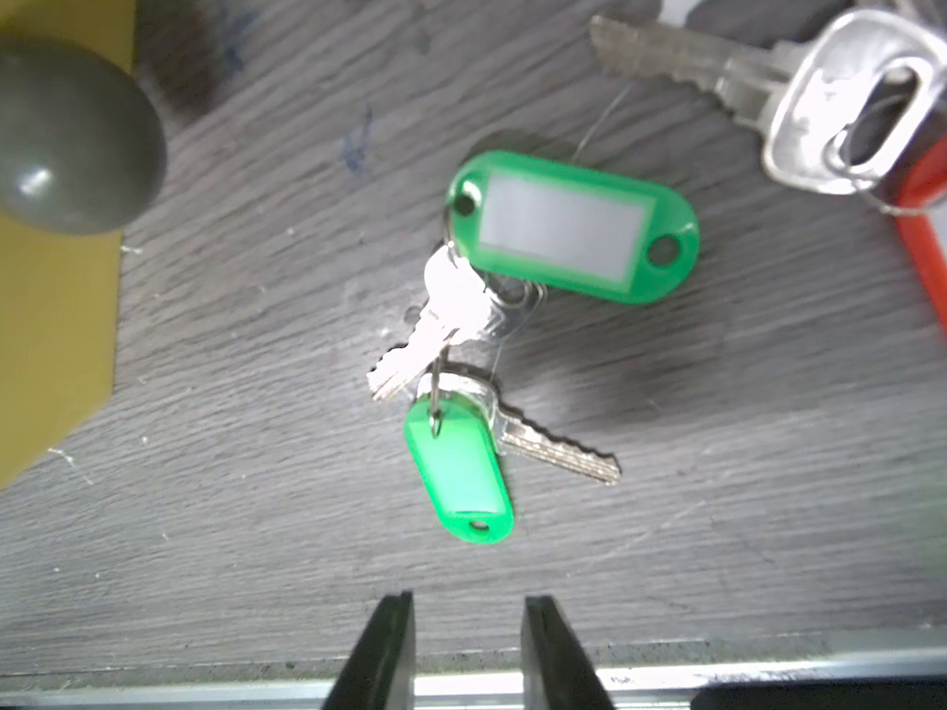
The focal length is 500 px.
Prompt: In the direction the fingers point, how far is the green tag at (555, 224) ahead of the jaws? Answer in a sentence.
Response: Depth-wise, along the approach, the green tag at (555, 224) lies in front of the fingers by 3.1 centimeters.

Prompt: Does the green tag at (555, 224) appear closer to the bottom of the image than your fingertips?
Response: No.

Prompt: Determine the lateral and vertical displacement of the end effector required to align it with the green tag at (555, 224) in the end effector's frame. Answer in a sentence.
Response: To center the green tag at (555, 224) on the tool axis, the gripper moves 1.4 centimeters right and 6.3 centimeters up.

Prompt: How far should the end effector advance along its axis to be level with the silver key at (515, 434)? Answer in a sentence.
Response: To be level with the silver key at (515, 434), the gripper must still advance 3.8 centimeters.

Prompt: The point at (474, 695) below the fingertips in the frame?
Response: Yes.

